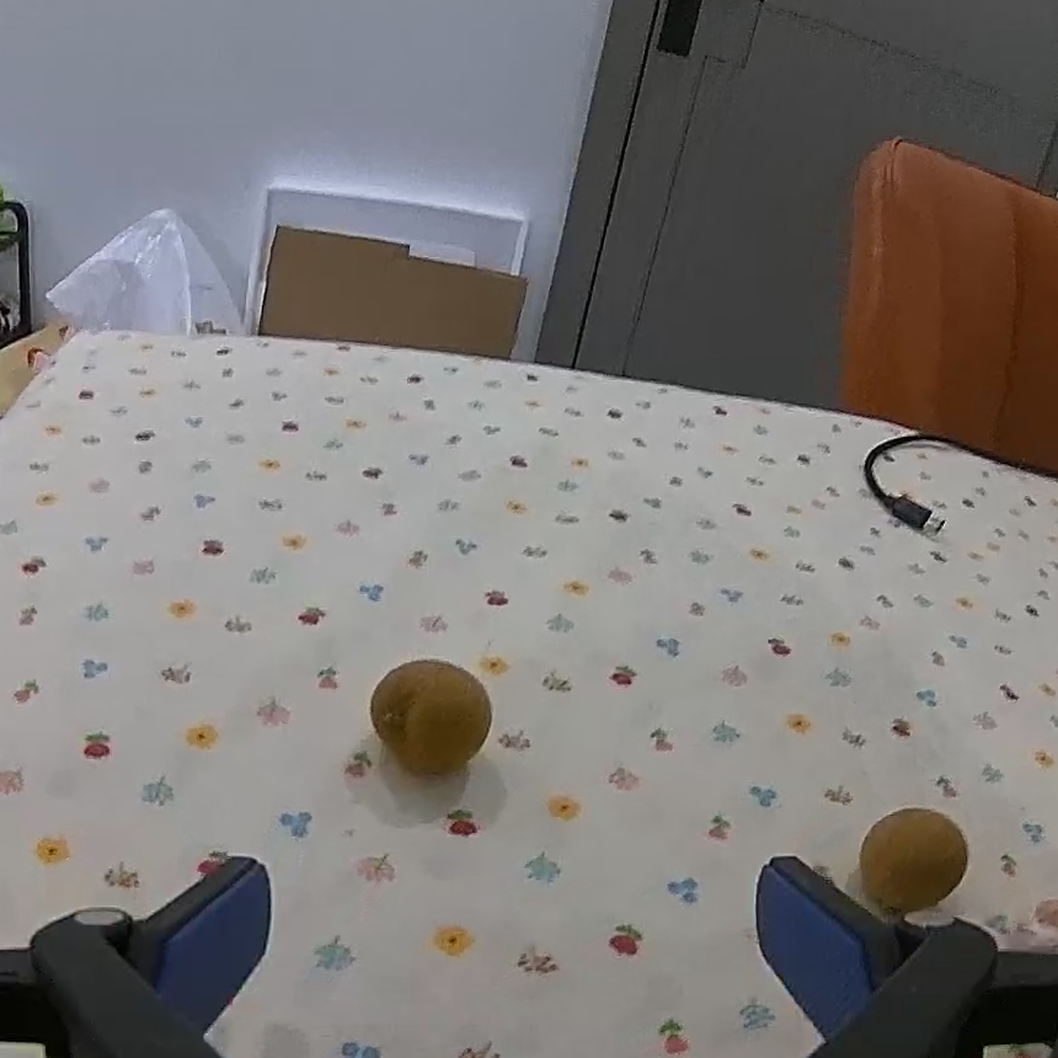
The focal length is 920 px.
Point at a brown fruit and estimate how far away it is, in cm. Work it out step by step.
Pixel: (431, 716)
Edges: (370, 718), (491, 718)
Apparent size = 491 − 370 = 121 px
True size ≈ 2.8 cm
Distance from the camera = focal length × true size / apparent size = 920 × 2.8 / 121 = 21.3 cm
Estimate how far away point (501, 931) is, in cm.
18.6
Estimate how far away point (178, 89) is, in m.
1.27
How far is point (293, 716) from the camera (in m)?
0.22
